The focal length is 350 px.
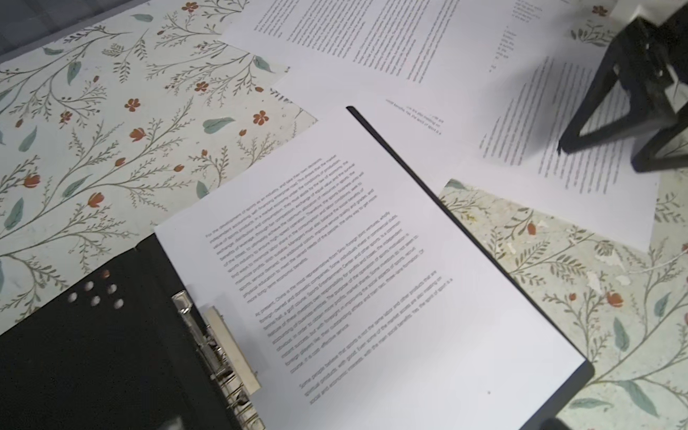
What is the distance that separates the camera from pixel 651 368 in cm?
24.7

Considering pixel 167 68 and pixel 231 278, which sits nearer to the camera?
pixel 231 278

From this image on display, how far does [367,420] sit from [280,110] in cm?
28.6

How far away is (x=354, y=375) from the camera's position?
0.857 ft

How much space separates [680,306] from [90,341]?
47.0cm

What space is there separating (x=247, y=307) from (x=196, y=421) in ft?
0.27

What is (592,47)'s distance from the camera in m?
0.38

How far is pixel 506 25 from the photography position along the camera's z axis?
40.7 centimetres

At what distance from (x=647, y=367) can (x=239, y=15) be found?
0.52 m

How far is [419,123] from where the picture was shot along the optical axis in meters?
0.36

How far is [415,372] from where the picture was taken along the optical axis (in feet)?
0.85

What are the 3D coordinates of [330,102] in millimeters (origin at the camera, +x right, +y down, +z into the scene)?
(-13, -109, 379)

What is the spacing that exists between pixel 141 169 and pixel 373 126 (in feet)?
0.76

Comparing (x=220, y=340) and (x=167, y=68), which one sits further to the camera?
(x=167, y=68)

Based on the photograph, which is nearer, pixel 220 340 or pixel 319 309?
pixel 220 340

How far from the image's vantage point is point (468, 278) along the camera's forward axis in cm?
28.5

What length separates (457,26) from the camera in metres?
0.41

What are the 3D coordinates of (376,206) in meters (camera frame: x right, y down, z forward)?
(0.029, -0.006, 0.320)

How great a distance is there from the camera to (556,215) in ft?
1.00

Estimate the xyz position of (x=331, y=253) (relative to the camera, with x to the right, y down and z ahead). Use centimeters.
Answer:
(-1.0, 3.2, 30.4)

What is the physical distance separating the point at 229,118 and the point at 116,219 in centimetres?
14.1
